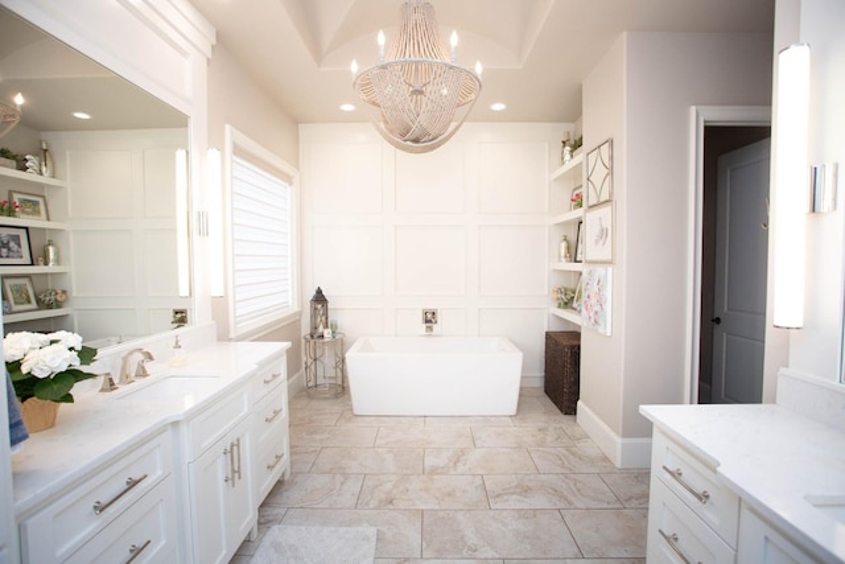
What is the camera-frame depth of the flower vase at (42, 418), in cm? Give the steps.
Opposite edges: (20, 406), (59, 406)
Real size across the line of sight ≈ 11.7 cm
Apparent size = 59 − 20 = 39 px
Focal length ≈ 390 px
Distance from the camera = focal length × real size ÷ apparent size = 390 × 11.7 ÷ 39 = 117.0 cm
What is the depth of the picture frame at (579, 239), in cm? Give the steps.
Opposite edges: (580, 220), (578, 262)
Real size across the line of sight ≈ 39.0 cm
Apparent size = √((580 − 578)² + (262 − 220)²) = 42 px
Distance from the camera = focal length × real size ÷ apparent size = 390 × 39.0 ÷ 42 = 362.1 cm
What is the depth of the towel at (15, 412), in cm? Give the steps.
Opposite edges: (8, 372), (12, 449)
Real size across the line of sight ≈ 18.0 cm
Apparent size = √((12 − 8)² + (449 − 372)²) = 77 px
Distance from the camera = focal length × real size ÷ apparent size = 390 × 18.0 ÷ 77 = 91.2 cm
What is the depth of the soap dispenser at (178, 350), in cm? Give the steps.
Opposite edges: (179, 335), (172, 366)
Real size across the line of sight ≈ 15.7 cm
Apparent size = √((179 − 172)² + (366 − 335)²) = 32 px
Distance from the camera = focal length × real size ÷ apparent size = 390 × 15.7 ÷ 32 = 191.3 cm
